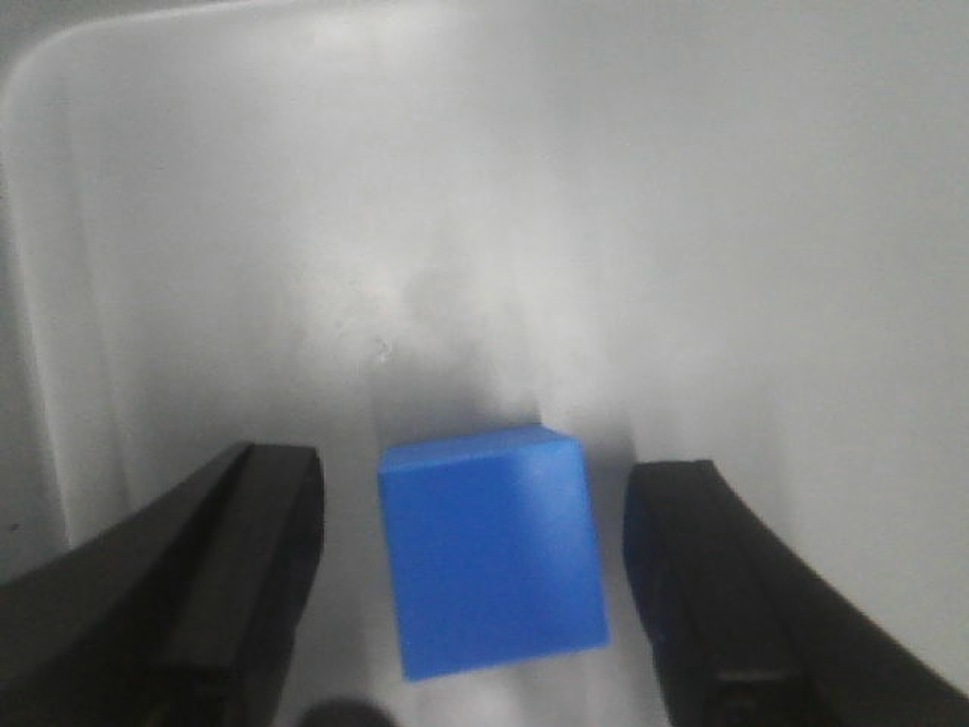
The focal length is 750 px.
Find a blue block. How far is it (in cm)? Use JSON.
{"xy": [489, 526], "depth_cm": 12.3}
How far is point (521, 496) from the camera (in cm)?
12.4
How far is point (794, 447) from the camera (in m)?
0.15
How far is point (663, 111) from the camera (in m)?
0.16
